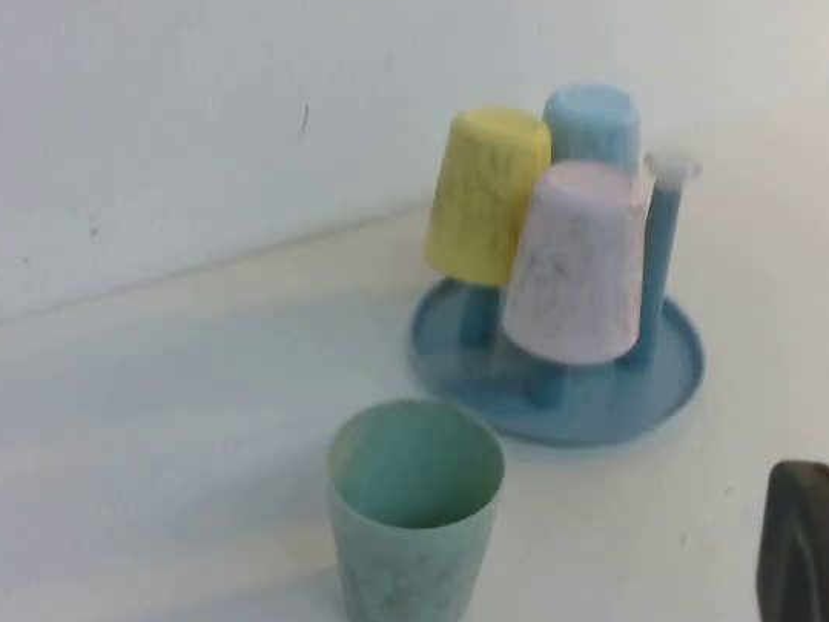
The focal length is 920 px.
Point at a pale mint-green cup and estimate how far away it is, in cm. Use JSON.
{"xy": [415, 466], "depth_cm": 42.5}
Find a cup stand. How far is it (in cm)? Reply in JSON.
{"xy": [613, 403], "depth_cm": 53.1}
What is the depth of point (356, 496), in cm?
40.8
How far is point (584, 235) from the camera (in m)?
0.456
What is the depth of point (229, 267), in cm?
63.5
